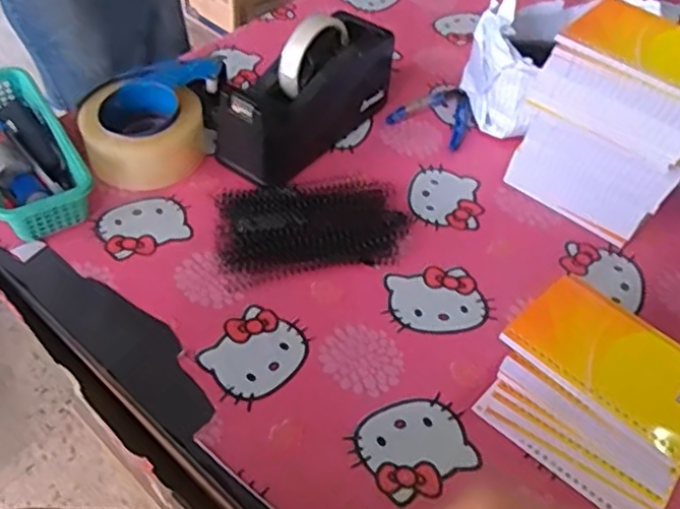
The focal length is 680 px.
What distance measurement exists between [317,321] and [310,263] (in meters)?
0.061

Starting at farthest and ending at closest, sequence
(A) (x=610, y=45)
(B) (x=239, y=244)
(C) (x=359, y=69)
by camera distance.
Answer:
1. (C) (x=359, y=69)
2. (B) (x=239, y=244)
3. (A) (x=610, y=45)

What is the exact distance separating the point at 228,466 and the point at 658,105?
418mm

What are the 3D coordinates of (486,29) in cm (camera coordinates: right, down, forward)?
(15.2, -23.3, 71.1)

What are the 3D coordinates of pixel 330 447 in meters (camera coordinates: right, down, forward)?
(-0.007, 0.140, 0.492)

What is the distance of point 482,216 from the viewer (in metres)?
0.667

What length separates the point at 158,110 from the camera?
0.700 metres

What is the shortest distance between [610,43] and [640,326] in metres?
0.226

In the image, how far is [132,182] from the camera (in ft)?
2.168

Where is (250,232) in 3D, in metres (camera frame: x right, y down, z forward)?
(-0.082, -0.020, 0.619)

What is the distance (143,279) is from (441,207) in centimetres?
29.1

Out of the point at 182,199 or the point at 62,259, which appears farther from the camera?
the point at 182,199

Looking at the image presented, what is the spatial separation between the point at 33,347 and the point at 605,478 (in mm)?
1405

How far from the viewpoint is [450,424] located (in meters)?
0.513

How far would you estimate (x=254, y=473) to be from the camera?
47.5 cm

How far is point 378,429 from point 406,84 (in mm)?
461

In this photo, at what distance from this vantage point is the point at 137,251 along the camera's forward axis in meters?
0.610

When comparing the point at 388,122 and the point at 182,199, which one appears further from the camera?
the point at 388,122

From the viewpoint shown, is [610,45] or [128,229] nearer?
[610,45]

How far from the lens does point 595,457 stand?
481mm

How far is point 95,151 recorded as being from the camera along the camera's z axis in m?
0.646

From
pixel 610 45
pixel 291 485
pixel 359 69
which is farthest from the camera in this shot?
pixel 359 69

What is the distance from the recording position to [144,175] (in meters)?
0.661
